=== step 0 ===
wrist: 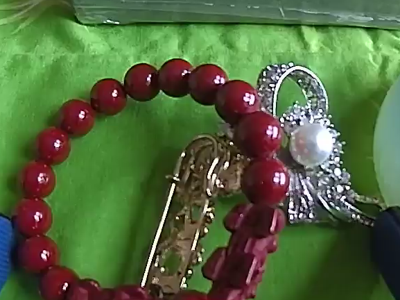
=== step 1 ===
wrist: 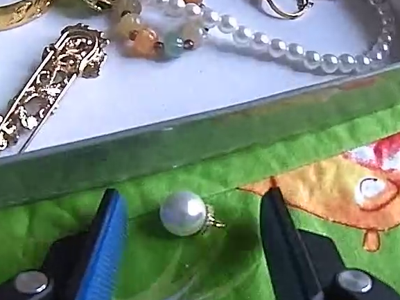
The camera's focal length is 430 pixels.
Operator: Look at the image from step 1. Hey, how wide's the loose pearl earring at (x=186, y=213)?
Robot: 15 mm.
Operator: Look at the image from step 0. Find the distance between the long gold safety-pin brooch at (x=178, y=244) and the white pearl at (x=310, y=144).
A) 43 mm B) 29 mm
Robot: A
